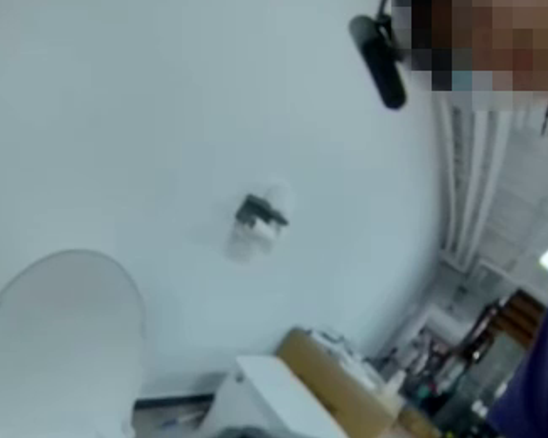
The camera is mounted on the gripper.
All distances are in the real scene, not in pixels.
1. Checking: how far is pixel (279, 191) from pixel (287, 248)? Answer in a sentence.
I'd say 12.9 inches.
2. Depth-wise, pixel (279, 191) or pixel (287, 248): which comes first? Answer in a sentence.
It's pixel (279, 191).
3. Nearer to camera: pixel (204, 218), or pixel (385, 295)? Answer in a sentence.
Pixel (204, 218) is nearer the lens.
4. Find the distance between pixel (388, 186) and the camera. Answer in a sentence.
It's about 65.3 inches away.
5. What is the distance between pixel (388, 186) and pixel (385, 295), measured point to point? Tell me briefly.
Straight line: 58.7 inches.
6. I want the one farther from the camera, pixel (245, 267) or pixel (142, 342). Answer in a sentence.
Pixel (245, 267) is farther.
